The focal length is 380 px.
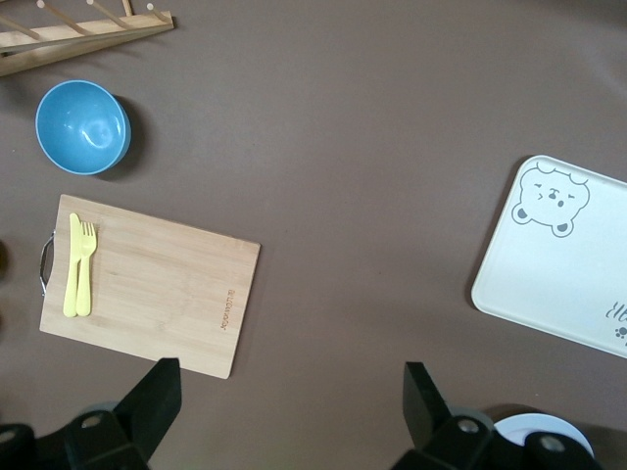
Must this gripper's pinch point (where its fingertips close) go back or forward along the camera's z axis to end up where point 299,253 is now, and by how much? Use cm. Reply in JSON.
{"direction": "forward", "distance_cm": 45.9}

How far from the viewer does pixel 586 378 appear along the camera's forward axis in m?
0.641

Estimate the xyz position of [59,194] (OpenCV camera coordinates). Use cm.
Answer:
(-42.2, -7.4, 61.8)

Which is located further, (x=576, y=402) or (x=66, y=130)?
(x=576, y=402)

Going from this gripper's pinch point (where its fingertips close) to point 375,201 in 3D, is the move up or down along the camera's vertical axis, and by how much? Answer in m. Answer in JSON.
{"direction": "up", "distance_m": 0.123}

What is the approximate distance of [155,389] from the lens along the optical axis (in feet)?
0.415

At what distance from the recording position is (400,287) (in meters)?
0.627

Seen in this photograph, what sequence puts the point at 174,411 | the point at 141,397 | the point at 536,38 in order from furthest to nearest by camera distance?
the point at 536,38
the point at 174,411
the point at 141,397

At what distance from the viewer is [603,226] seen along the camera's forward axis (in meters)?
0.604

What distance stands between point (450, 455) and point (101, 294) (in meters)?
0.665

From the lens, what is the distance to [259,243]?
621 mm

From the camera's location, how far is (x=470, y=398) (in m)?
0.649

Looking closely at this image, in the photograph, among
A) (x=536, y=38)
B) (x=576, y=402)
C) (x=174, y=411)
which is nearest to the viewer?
(x=174, y=411)

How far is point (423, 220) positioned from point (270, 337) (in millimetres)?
319

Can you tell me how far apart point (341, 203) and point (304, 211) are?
62 millimetres

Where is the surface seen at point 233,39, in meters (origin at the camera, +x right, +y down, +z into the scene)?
(-0.128, -0.308, 0.582)

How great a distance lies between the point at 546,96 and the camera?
23.00 inches

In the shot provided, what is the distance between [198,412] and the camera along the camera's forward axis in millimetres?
663

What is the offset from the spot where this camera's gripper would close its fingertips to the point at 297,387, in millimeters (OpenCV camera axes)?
(-23, 193, 489)

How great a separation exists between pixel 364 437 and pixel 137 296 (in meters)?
0.459

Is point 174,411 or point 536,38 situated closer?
point 174,411

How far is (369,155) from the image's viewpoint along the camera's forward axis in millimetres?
601

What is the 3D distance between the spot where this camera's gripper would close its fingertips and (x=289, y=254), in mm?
462

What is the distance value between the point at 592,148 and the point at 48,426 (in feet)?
3.388

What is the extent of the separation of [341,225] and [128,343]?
409 mm

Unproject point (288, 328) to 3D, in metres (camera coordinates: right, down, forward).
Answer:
(-0.047, 0.150, 0.640)
